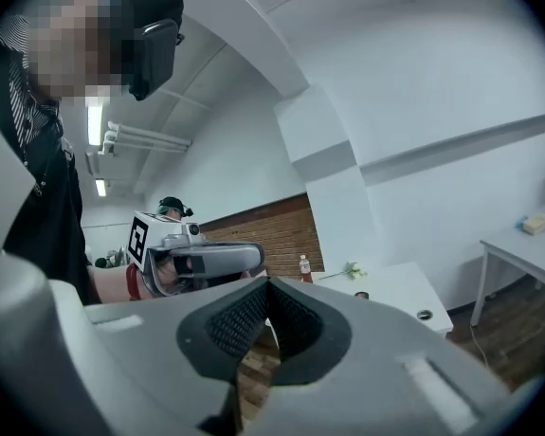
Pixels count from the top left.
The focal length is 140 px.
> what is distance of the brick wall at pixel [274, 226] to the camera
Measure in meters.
About 1.495 meters
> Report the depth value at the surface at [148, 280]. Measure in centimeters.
About 13.8 centimeters
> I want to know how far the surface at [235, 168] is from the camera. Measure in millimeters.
About 1521 millimeters
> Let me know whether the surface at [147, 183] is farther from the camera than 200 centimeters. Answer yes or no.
Yes
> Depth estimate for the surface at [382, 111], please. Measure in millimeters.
About 729 millimeters
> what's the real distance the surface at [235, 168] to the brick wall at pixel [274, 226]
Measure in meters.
About 0.773 meters
